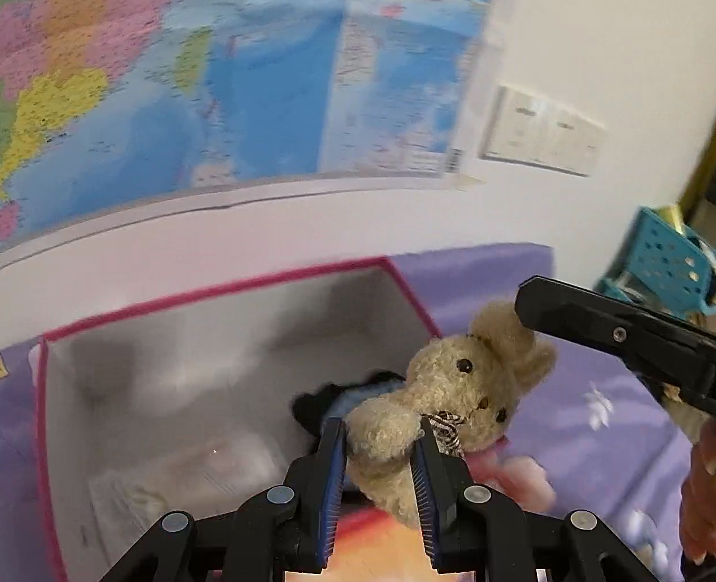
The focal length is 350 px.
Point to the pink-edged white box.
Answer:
(44, 449)

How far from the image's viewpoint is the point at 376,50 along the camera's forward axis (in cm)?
23.0

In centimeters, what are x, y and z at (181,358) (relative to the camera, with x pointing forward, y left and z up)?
(26.2, 14.7, -5.2)

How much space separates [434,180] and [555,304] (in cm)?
26.4

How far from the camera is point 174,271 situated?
0.926 feet

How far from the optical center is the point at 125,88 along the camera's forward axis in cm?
16.8

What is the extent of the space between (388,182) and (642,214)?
0.680 m

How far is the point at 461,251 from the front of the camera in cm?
42.3

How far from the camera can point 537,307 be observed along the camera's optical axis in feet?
0.383

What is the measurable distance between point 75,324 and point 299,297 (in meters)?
0.178

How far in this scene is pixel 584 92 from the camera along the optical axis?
0.327 m

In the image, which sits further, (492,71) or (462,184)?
(462,184)

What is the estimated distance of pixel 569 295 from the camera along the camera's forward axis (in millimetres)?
109

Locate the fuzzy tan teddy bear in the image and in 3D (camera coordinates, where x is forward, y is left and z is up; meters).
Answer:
(454, 392), at (0.135, -0.039, -0.041)

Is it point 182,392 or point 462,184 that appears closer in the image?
point 182,392

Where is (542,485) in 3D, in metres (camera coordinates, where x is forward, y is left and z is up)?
(0.252, -0.168, -0.173)

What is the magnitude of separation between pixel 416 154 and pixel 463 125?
0.059m

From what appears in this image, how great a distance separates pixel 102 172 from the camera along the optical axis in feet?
0.643

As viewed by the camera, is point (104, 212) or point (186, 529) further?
point (104, 212)
